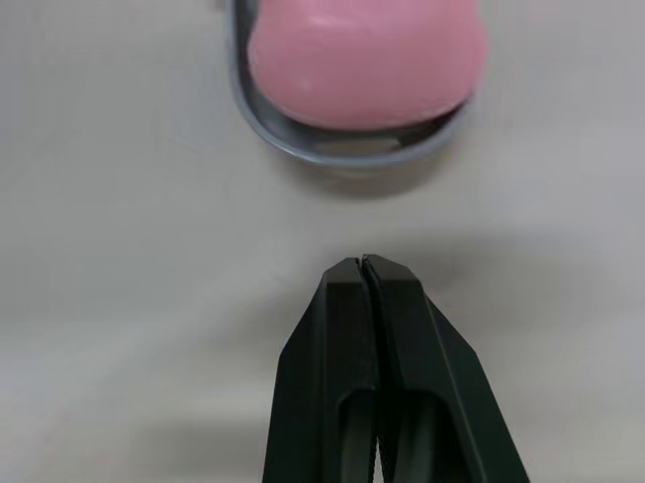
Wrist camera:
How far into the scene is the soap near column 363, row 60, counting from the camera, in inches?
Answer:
3.1
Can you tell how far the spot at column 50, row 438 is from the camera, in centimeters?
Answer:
9.6
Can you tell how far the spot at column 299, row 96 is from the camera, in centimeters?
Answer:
8.7
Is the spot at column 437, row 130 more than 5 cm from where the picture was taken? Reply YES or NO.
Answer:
YES
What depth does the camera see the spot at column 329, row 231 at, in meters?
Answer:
0.106
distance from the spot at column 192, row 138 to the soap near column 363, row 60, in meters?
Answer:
0.055
